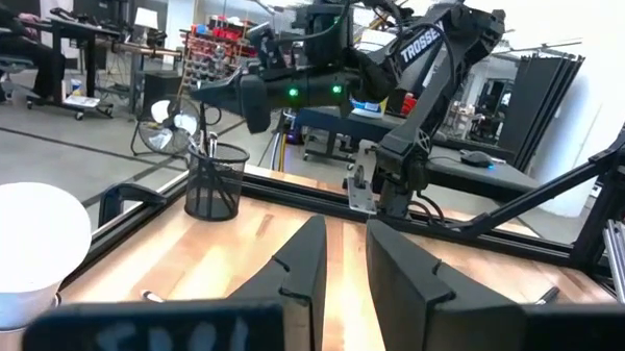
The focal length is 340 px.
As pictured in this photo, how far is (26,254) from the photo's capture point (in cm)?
17.1

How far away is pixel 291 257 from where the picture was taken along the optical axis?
7.6 cm

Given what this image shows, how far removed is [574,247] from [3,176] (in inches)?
114.90

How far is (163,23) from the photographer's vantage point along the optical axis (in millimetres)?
4171

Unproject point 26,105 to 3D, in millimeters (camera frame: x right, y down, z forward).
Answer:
(-3018, -737, 3582)

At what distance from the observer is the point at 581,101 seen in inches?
136.95

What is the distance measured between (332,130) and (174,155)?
2510 millimetres

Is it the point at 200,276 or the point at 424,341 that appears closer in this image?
the point at 424,341

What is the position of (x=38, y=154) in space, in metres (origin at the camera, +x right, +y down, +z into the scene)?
(-2.087, -0.159, 2.580)

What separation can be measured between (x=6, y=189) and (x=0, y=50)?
445.7 centimetres

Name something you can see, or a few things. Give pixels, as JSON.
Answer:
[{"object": "black mesh cup", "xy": [215, 179]}]

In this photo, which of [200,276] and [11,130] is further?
[11,130]

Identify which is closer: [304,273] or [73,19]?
[304,273]

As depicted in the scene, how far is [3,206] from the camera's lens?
0.556 feet

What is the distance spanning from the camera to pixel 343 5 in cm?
40.7

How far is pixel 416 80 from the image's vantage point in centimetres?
87.4

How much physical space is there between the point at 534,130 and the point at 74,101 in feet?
16.273

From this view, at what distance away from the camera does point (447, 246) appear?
585mm
